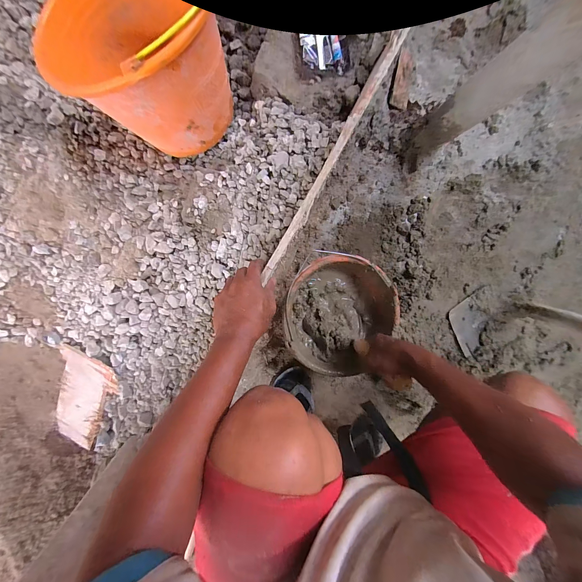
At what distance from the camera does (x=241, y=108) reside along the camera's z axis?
0.636 metres

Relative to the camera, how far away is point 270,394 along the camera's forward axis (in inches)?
11.82

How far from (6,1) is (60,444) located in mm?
1081

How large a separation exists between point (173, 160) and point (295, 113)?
31.3 centimetres

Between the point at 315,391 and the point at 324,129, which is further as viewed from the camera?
the point at 315,391

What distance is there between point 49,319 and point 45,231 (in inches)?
9.41

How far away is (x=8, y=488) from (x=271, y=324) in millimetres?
739

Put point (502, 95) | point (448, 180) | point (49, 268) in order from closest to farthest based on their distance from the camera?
point (502, 95) → point (49, 268) → point (448, 180)

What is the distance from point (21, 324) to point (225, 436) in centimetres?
79.4

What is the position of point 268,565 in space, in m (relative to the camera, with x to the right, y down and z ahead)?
(-0.021, 0.258, 0.249)

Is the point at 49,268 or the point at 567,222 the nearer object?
the point at 49,268

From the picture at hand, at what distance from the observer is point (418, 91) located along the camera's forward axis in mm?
727

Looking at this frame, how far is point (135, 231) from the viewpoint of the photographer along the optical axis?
0.604m

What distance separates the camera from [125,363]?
655 millimetres

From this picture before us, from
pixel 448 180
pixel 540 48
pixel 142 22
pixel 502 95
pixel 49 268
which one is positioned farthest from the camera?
pixel 448 180

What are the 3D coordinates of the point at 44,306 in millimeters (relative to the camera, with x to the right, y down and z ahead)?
(-632, 40, 679)

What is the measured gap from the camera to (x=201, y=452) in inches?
10.46

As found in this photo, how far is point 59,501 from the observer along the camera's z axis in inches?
25.37

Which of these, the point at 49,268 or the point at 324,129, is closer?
the point at 324,129

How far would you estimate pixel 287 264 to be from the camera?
65.2 cm

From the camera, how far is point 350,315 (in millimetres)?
607

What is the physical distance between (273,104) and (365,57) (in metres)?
0.241

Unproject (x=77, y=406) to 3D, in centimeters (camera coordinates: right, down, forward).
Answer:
(-56.7, 30.7, 70.3)
